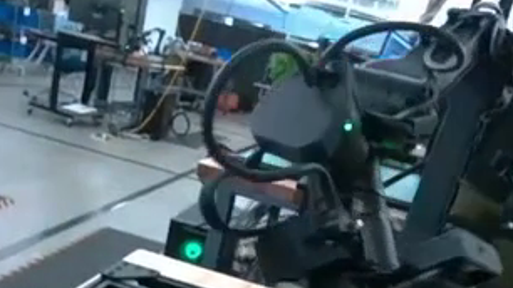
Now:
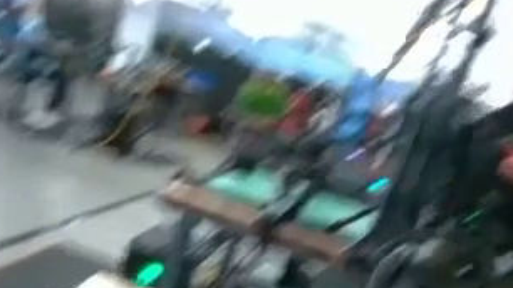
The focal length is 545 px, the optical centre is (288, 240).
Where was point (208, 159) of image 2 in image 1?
[241, 137]
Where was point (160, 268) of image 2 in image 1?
[202, 245]
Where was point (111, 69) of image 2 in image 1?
[141, 53]
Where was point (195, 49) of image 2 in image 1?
[224, 23]
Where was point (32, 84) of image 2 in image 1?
[66, 75]
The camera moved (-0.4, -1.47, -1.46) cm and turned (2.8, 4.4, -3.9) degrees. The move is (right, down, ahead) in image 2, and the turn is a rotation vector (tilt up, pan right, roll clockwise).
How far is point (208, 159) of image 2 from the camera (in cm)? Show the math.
In image 1: (241, 137)
Lens distortion: small
Corrected for the turn = (241, 137) rotated by (-2.8, -4.4, 3.9) degrees = (205, 159)
Parallax in x = 205 - 208 = -3 px, too small to triangulate
Depth by eye ≈ 581.1 cm
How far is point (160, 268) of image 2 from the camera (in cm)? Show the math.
In image 1: (202, 245)
Lens distortion: small
Corrected for the turn = (202, 245) rotated by (-2.8, -4.4, 3.9) degrees = (157, 265)
Parallax in x = 157 - 160 = -3 px, too small to triangulate
Depth by eye ≈ 218.7 cm
